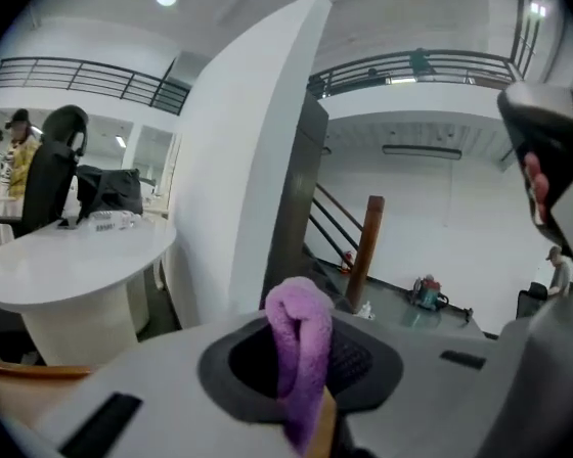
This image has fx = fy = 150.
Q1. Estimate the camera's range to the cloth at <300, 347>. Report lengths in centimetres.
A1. Close to 7.7cm.

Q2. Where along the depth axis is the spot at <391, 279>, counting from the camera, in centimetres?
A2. Maybe 231.4cm.

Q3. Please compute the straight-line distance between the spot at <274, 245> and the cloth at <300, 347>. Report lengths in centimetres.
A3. My estimate is 33.5cm.

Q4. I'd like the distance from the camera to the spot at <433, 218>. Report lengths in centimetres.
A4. Estimated at 190.6cm.

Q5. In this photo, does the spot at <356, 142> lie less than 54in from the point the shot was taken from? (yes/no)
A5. No

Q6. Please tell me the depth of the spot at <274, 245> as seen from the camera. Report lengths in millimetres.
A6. 408mm from the camera.

